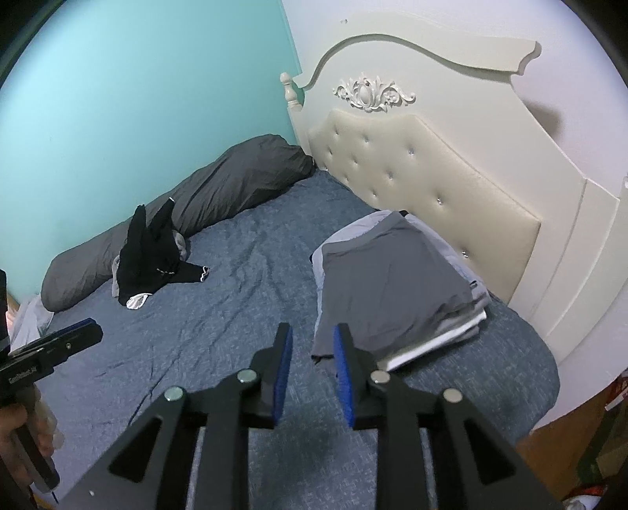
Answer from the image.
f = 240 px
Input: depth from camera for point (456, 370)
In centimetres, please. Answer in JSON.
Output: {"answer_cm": 34.8}
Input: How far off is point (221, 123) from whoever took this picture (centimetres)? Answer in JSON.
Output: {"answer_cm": 101.3}
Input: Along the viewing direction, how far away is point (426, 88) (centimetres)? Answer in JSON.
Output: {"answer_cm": 35.4}
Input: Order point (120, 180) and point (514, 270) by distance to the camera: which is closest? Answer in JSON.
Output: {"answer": "point (514, 270)"}
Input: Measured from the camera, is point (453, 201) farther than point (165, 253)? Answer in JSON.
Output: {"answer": false}
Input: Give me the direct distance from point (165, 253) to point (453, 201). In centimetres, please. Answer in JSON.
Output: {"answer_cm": 99.6}
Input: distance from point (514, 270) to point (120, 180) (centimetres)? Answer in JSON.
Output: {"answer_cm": 163.4}
